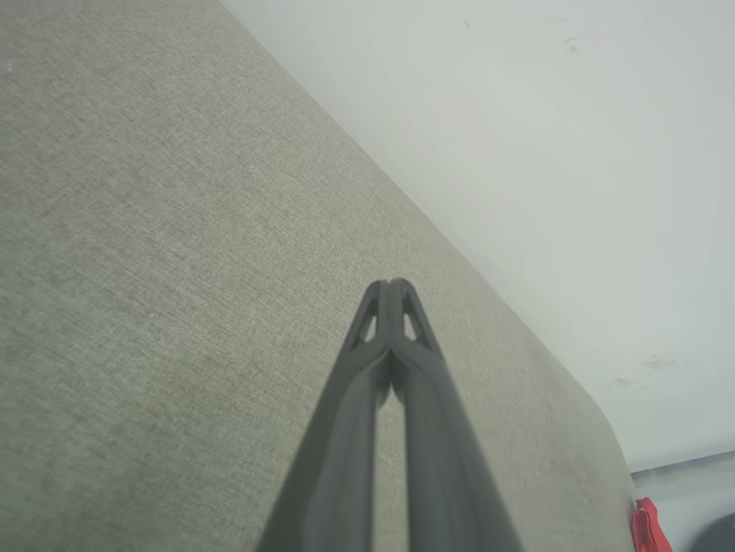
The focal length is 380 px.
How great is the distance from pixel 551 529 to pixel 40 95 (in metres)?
0.450

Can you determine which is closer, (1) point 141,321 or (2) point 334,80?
(1) point 141,321

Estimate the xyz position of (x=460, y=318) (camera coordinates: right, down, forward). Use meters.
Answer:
(0.092, 0.042, 0.367)

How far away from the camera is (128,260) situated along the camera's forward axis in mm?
176

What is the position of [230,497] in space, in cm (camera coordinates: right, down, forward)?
(-5.6, 9.2, 16.4)

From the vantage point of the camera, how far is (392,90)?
54.6cm

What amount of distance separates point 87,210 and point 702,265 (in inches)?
34.37

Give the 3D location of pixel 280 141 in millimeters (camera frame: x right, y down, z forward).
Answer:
(-69, -107, 304)

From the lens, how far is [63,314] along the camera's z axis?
151 millimetres

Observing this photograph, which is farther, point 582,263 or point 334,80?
point 582,263

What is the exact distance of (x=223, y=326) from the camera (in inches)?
7.60

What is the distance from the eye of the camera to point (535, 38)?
18.44 inches

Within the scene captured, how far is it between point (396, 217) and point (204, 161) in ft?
0.642

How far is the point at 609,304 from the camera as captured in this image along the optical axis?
71.6 cm

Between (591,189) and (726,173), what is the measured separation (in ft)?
0.689

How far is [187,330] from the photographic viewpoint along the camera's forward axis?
180mm

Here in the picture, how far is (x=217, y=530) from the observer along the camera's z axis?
15.6 centimetres

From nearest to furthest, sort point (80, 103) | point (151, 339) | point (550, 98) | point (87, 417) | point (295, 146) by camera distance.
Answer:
point (87, 417), point (151, 339), point (80, 103), point (295, 146), point (550, 98)

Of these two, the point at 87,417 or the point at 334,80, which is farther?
the point at 334,80

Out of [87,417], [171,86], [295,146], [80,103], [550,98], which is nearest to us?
[87,417]

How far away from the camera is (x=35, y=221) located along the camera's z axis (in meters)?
0.158

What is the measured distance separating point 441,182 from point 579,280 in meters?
0.340

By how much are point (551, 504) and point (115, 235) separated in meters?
0.384
